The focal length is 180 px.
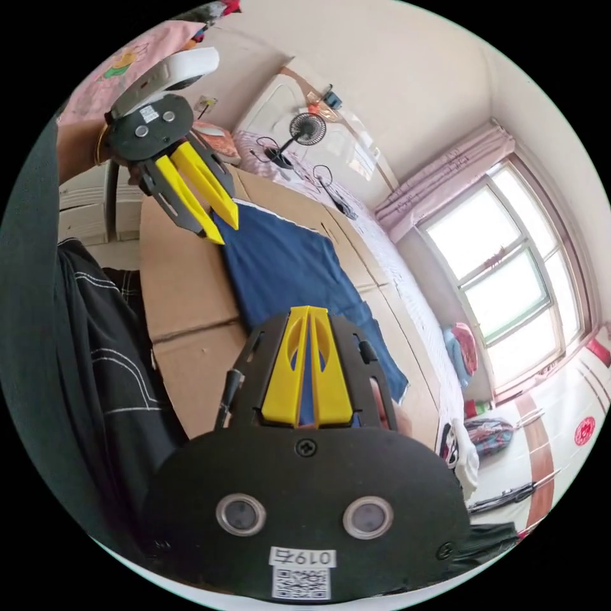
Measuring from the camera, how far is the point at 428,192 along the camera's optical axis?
2855 millimetres

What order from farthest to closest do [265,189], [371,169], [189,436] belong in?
[371,169], [265,189], [189,436]

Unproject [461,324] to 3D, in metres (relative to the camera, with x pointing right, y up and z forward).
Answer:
(2.964, -0.243, 2.722)

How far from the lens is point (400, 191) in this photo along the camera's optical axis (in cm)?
319.2

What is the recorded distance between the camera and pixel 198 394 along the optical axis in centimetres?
28.2

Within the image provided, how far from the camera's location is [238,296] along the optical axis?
0.416 metres

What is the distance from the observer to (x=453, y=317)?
314.3 cm

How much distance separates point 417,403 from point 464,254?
4.348 meters

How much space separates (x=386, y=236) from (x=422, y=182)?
1652 mm

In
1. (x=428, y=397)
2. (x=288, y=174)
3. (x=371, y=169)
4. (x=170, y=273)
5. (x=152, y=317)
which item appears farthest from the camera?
(x=371, y=169)

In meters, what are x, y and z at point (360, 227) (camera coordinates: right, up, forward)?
(0.671, 1.081, 2.093)

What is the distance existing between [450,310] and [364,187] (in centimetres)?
310.1

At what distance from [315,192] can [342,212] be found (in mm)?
484

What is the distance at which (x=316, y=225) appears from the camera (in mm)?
1021

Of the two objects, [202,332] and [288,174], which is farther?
[288,174]

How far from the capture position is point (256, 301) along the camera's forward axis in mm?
435

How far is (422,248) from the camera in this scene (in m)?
3.392

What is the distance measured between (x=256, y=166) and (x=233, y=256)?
1.092m

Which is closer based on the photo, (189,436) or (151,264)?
(189,436)

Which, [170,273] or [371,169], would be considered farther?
[371,169]

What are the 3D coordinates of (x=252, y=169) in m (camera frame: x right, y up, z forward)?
(-0.402, 1.028, 1.021)

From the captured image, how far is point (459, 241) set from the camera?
10.547 ft

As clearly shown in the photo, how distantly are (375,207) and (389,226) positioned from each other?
1.803 ft
